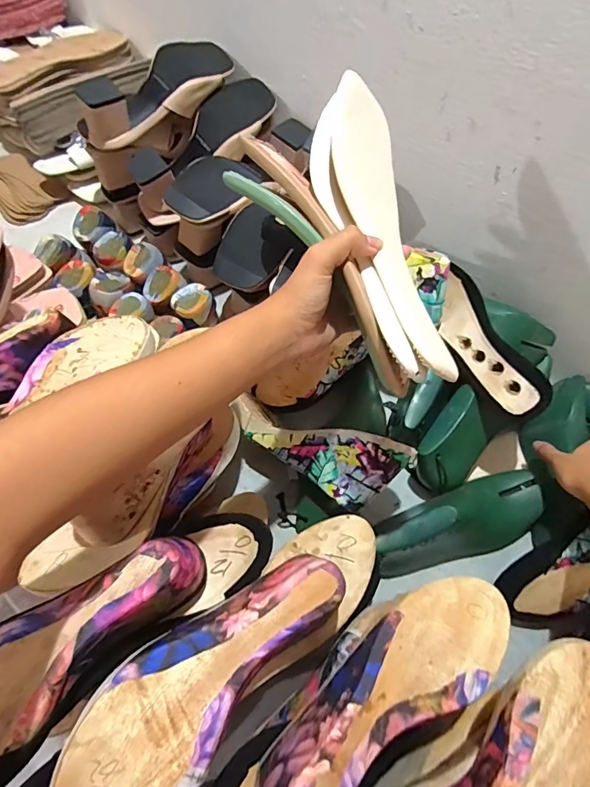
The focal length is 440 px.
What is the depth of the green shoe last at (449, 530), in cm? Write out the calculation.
Opposite edges: (376, 550), (542, 498)
Real span ≈ 19.9 cm
Apparent span = √((542 - 376)² + (550 - 498)²) = 174 px
Depth = focal length · real span / apparent span = 440 · 19.9 / 174 = 50.3 cm
